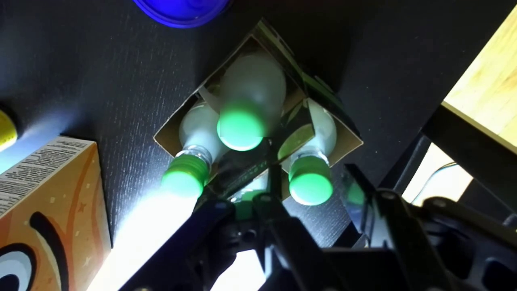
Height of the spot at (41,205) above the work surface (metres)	0.102
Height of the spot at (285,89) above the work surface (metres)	0.101
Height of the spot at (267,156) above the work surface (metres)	0.155
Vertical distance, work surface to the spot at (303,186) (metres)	0.172
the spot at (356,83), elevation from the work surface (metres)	0.000
